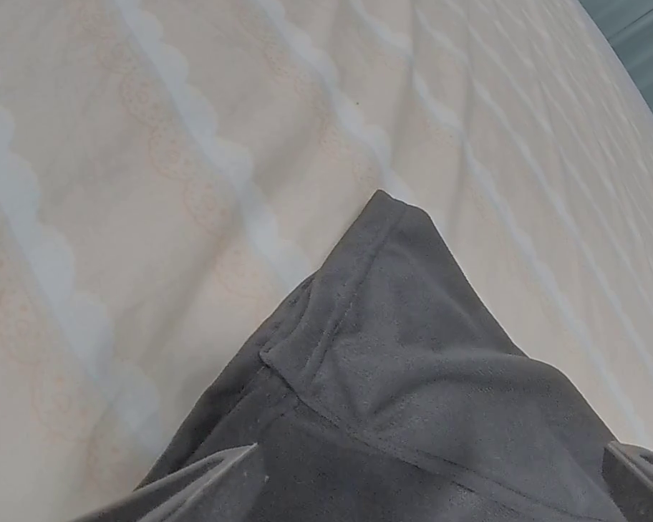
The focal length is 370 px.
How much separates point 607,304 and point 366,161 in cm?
25.0

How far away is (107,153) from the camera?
0.14 m

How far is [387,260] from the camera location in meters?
0.17

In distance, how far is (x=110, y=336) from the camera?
11.9cm

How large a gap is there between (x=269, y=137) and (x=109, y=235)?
0.264 feet

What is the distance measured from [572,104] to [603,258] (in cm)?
22.6

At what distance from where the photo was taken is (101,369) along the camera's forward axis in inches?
4.50

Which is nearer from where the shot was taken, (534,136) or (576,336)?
(576,336)

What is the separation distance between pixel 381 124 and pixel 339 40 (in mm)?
65

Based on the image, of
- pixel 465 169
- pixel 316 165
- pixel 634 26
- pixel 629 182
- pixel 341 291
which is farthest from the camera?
pixel 634 26

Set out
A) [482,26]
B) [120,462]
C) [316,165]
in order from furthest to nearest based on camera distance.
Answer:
[482,26]
[316,165]
[120,462]

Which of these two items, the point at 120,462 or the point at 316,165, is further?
the point at 316,165

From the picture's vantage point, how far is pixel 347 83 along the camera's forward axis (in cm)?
20.4

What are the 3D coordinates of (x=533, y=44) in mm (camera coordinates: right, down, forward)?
(253, -291, 392)

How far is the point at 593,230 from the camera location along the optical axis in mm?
291

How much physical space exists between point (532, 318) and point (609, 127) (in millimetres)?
444

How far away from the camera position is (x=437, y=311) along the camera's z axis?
0.17 meters

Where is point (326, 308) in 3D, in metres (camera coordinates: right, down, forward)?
(0.000, 0.019, 0.150)

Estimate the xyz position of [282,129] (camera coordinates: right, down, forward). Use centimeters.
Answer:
(-2.2, -6.2, 17.6)

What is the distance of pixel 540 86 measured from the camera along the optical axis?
346 millimetres

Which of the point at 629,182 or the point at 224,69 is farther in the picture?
the point at 629,182

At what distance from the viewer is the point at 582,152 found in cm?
34.2

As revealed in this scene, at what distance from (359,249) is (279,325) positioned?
0.162 ft
